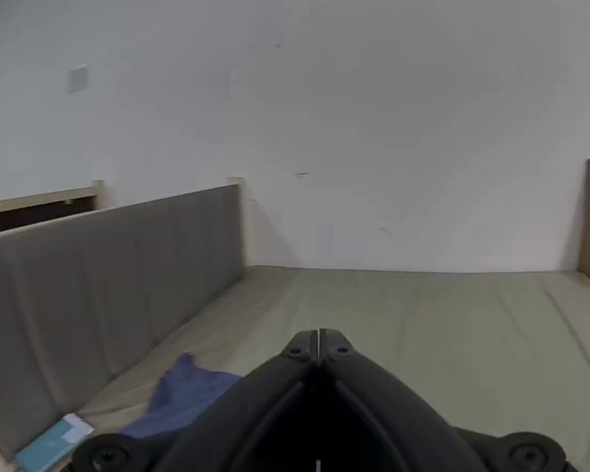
Question: Which of these is closer to the viewer: the spot at pixel x=83, y=196 or the spot at pixel x=275, y=62?
A. the spot at pixel x=83, y=196
B. the spot at pixel x=275, y=62
Answer: B.

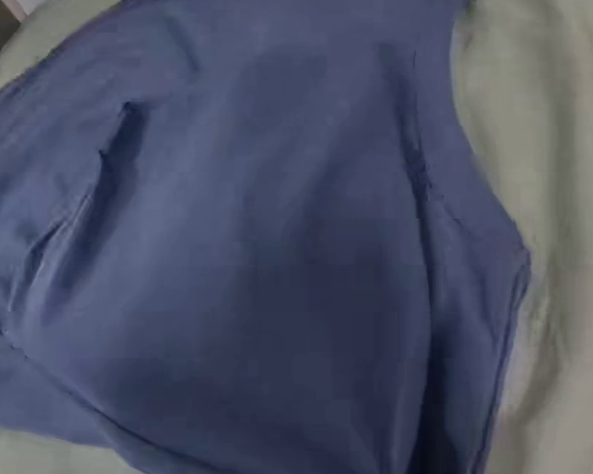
Question: Which of these is closer to the viewer: the spot at pixel x=275, y=105 or the spot at pixel x=367, y=313?
A. the spot at pixel x=367, y=313
B. the spot at pixel x=275, y=105
Answer: A.

